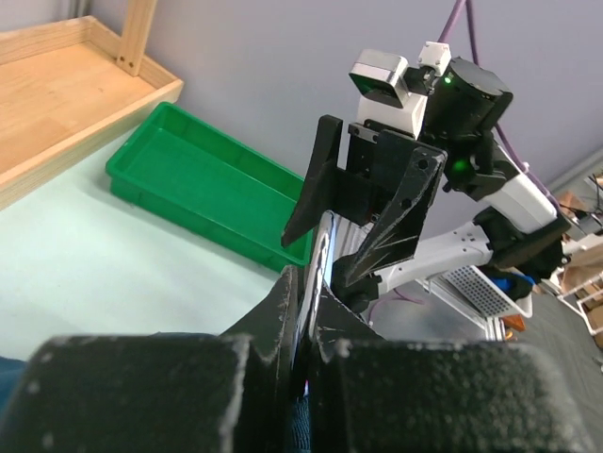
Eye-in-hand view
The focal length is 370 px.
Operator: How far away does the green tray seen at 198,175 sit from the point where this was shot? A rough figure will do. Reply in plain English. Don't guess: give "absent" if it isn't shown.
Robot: The scene depth at the green tray seen at 198,175 is 756 millimeters.
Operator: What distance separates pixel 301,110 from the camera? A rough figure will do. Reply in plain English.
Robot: Pixel 301,110 sits 825 millimeters from the camera.
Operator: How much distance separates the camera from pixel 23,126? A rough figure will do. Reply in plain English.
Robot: Pixel 23,126 is at a depth of 601 millimeters.
